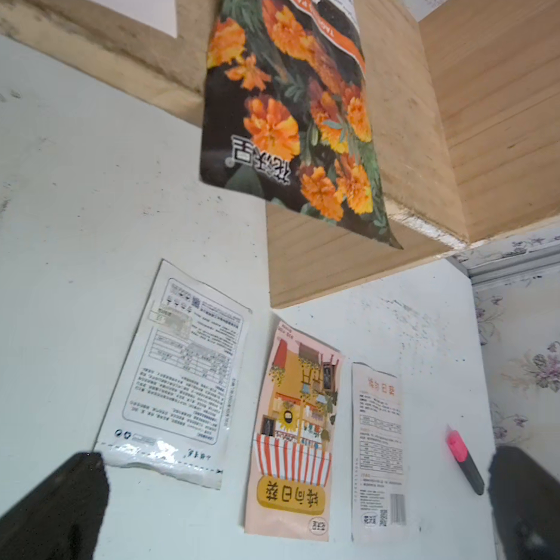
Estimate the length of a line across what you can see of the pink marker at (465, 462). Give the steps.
Physical span ≈ 11.0 cm
Opposite edges: (449, 431), (481, 494)
Apparent span = √((481 - 449)² + (494 - 431)²) = 71 px
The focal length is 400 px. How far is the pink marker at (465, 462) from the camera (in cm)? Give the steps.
Distance from the camera = focal length × physical span / apparent span = 400 × 11.0 / 71 = 62.0 cm
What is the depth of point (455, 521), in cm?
56.0
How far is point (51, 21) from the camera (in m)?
0.105
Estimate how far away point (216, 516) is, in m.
0.318
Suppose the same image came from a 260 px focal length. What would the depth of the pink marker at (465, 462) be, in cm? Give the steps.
Distance from the camera = focal length × physical span / apparent span = 260 × 11.0 / 71 = 40.3 cm
